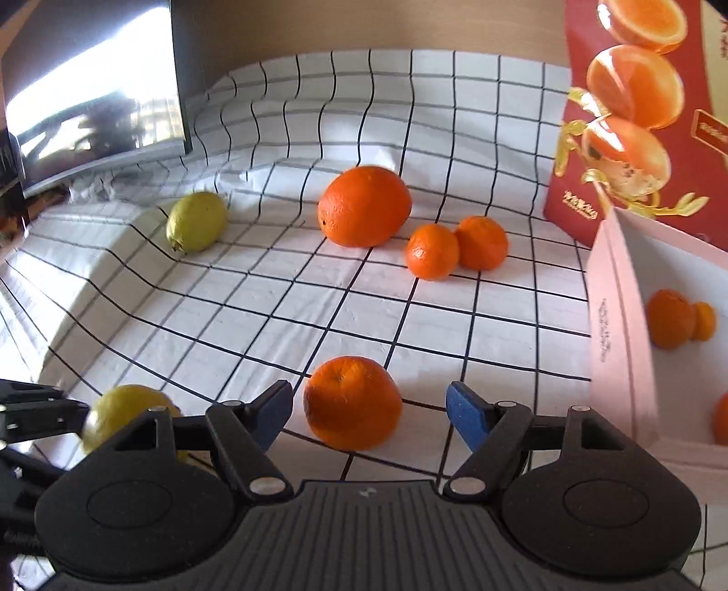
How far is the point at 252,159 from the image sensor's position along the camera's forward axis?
0.369m

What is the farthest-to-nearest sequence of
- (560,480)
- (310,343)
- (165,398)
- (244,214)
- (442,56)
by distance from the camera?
(244,214)
(442,56)
(310,343)
(165,398)
(560,480)

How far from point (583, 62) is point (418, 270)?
240mm

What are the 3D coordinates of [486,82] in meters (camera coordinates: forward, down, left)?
(0.282, -0.234, -0.125)

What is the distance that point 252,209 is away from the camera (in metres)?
0.354

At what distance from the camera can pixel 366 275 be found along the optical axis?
0.271 m

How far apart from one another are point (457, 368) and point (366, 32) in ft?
1.175

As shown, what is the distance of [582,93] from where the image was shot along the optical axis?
8.25 inches

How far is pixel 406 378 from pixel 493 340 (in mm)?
66

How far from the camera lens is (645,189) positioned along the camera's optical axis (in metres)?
0.199

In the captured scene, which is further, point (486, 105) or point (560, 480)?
point (486, 105)

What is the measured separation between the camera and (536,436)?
0.079 meters

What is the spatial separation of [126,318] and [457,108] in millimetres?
400

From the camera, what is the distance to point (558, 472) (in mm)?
55

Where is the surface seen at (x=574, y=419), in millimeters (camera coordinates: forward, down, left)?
(76, 31, -56)

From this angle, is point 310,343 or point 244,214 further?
point 244,214

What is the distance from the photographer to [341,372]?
0.522 ft
